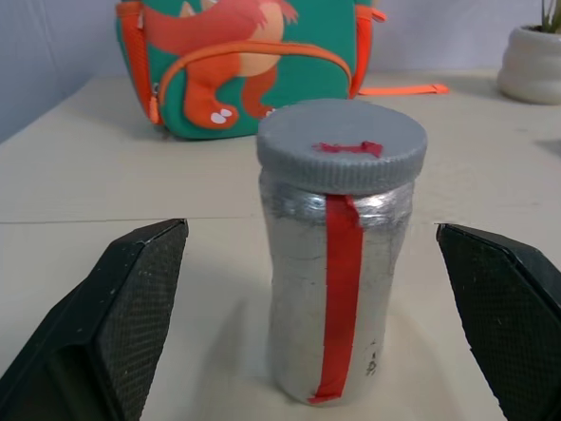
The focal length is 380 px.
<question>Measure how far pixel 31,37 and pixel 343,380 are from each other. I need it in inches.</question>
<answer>about 27.4in</answer>
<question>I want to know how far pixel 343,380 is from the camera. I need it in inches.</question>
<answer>about 5.0in</answer>
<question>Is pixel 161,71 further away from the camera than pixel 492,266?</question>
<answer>yes</answer>
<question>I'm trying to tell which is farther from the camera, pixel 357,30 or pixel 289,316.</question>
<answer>pixel 357,30</answer>
